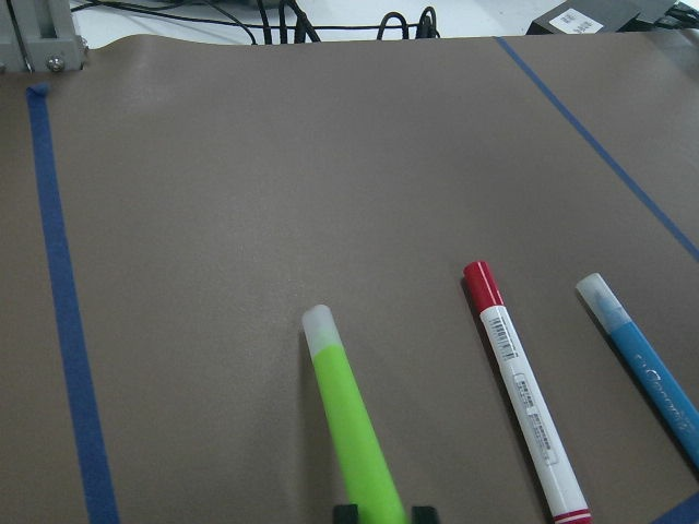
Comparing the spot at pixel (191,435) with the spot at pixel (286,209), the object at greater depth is the spot at pixel (286,209).
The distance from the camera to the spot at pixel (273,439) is 9 inches.
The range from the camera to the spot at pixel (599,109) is 18 inches.
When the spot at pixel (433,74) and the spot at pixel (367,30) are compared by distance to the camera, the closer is the spot at pixel (433,74).
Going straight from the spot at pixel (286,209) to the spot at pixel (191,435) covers 6 inches.
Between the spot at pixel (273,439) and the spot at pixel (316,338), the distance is 2 inches.
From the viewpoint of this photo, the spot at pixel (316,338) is 9 inches away.
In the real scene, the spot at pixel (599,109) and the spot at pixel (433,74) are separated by 6 inches, point to point.
